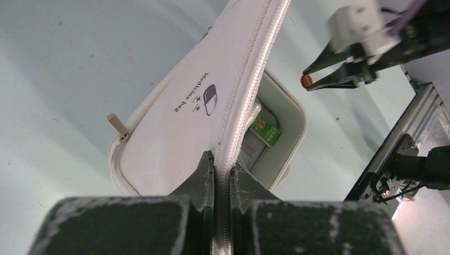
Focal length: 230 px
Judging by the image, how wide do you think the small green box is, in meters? 0.037 meters
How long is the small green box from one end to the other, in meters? 0.056 meters
